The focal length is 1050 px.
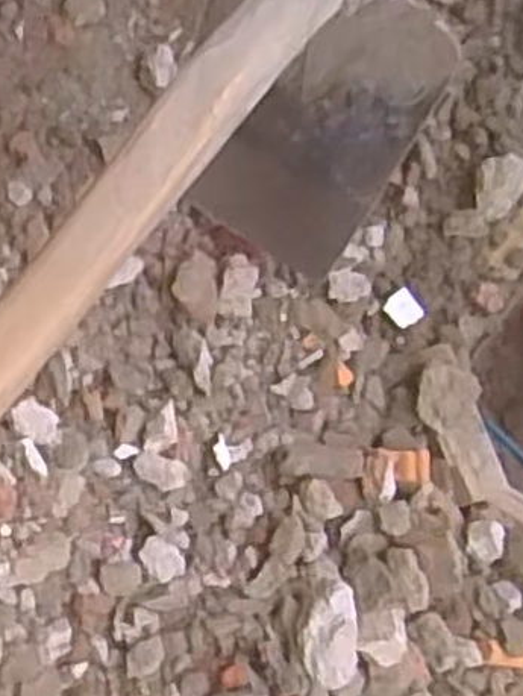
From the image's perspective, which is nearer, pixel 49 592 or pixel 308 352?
pixel 49 592

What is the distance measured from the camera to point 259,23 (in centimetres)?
54.1

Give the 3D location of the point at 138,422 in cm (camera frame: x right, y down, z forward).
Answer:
(-10.8, 6.5, 90.5)

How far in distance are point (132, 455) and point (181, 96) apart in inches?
17.14

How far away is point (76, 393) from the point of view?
886 millimetres

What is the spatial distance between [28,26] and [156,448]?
1.292 feet

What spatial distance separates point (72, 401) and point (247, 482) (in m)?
0.181

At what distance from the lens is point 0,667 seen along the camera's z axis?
2.573ft

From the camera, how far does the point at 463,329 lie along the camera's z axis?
3.542ft

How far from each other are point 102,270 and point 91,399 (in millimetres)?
409

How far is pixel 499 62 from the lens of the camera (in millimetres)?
1147

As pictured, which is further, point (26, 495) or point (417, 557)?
point (417, 557)

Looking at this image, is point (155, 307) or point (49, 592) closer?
point (49, 592)

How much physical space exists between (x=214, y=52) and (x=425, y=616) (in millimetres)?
616

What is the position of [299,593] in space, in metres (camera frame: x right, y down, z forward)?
(0.032, 0.214, 0.916)

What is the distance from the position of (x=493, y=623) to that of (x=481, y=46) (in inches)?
23.50

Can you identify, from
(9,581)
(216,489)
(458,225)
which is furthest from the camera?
(458,225)

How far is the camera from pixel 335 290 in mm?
1013

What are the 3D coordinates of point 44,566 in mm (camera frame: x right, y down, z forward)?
(-173, 174, 820)

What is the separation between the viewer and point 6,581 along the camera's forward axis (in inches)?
31.44

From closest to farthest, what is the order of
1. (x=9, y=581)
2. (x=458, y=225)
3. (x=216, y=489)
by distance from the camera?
(x=9, y=581)
(x=216, y=489)
(x=458, y=225)

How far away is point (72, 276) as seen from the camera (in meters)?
0.493

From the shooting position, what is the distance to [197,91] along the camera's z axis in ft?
1.715
